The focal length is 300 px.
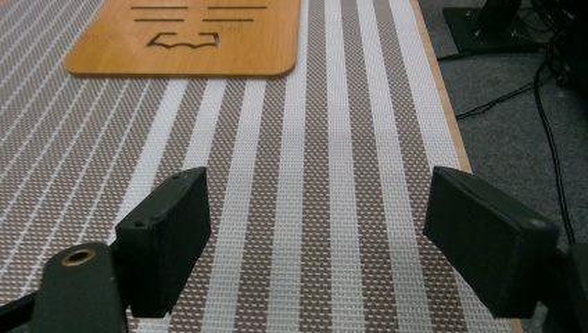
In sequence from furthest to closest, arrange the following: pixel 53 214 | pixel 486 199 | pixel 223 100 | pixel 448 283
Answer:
pixel 223 100, pixel 53 214, pixel 448 283, pixel 486 199

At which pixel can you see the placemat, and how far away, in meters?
(312,139), 0.147 meters

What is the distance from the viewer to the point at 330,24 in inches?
7.81

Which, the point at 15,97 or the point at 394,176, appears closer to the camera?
the point at 394,176

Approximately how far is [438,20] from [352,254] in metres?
1.510

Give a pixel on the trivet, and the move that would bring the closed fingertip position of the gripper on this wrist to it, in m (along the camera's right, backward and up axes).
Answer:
(187, 38), offset (-0.075, -0.077, 0.087)

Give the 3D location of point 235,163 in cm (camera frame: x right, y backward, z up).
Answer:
(-2.7, -14.1, 0.1)

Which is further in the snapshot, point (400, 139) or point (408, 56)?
point (408, 56)

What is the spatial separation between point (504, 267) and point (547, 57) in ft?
4.804

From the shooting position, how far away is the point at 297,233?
12.2 centimetres

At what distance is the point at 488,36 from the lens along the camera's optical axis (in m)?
1.206

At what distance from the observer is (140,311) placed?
0.067 m

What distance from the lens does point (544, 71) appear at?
1.118 metres

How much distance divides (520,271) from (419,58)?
146mm

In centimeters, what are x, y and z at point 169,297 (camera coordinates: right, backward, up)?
(-2.8, -6.9, -3.0)

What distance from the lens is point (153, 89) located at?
17.1 centimetres

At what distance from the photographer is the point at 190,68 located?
174 mm

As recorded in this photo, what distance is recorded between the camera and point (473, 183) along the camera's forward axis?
0.079 m

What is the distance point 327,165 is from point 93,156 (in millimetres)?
114
